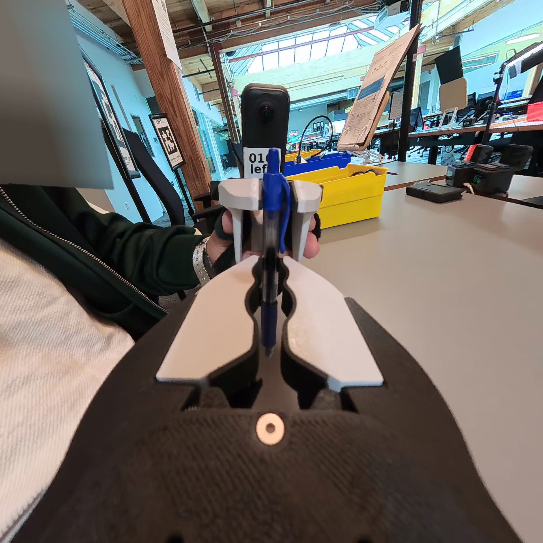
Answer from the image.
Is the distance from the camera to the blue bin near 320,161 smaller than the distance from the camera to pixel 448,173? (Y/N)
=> N
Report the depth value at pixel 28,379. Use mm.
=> 193 mm
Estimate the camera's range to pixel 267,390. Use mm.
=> 207 mm
